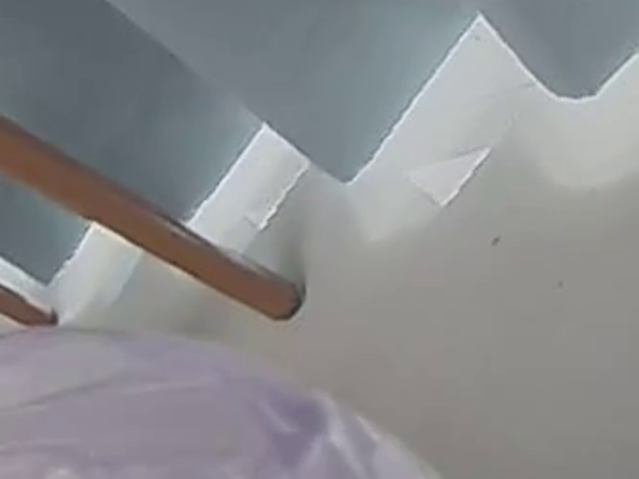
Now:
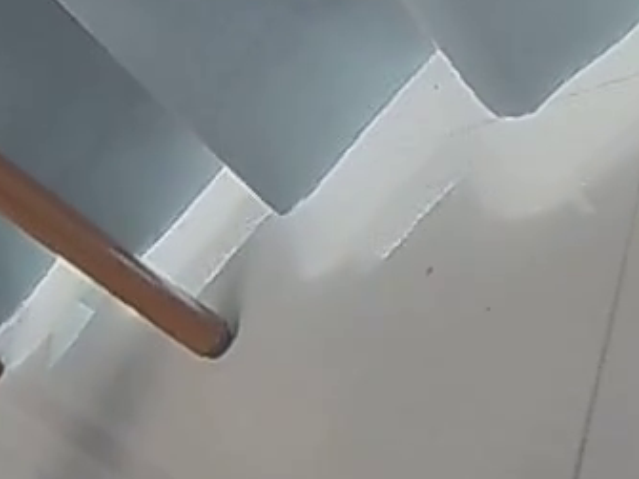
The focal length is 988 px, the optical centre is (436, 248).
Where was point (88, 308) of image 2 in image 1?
[138, 262]
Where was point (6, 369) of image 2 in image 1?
[58, 319]
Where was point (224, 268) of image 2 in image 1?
[273, 218]
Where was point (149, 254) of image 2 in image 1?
[199, 217]
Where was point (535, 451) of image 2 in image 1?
[620, 427]
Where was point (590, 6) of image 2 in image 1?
out of view
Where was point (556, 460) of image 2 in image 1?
out of view
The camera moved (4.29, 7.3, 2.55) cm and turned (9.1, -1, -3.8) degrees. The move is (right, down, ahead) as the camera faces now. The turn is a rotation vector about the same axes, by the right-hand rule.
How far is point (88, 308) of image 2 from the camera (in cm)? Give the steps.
In image 1: (138, 262)
Lens distortion: too large to triangulate
Depth ≈ 80.6 cm
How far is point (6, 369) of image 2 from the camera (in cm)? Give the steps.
In image 1: (58, 319)
Lens distortion: too large to triangulate
Depth ≈ 83.3 cm
